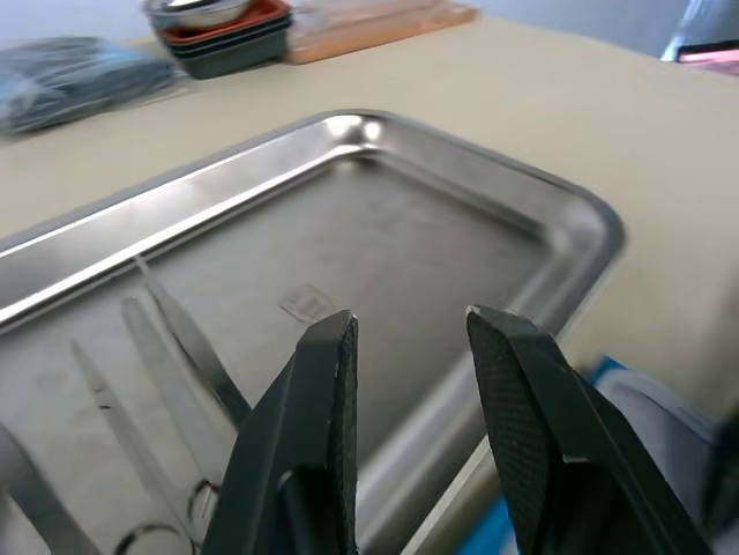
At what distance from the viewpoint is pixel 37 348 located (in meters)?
0.20

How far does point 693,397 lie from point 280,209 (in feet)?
0.75

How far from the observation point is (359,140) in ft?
1.09

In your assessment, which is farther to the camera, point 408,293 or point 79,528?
point 408,293

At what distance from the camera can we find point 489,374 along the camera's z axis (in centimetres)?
8.8

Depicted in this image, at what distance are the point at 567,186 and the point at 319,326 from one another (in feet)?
0.68

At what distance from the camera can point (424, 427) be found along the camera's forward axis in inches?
6.50

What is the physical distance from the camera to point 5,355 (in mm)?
192

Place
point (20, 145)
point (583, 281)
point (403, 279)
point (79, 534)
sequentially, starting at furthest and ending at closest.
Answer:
point (20, 145), point (403, 279), point (583, 281), point (79, 534)

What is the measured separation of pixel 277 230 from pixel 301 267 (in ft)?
0.12

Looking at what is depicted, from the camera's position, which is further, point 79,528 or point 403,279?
point 403,279

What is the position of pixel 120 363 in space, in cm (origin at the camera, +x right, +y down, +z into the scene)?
(-10.7, 3.7, 19.2)

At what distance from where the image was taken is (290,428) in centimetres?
6.1

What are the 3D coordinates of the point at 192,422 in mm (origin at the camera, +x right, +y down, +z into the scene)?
(-68, 55, 170)

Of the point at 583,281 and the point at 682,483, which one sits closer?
the point at 682,483

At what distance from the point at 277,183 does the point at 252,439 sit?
0.25 m

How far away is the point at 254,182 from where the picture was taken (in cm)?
28.5

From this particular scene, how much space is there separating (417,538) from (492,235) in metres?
0.17

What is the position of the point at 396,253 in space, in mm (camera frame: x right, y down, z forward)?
(14, -12, 250)

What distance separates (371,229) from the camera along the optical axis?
26.8cm

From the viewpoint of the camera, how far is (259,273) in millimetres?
239

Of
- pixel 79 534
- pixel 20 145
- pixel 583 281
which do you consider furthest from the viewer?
pixel 20 145

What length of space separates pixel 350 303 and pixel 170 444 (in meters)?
0.10
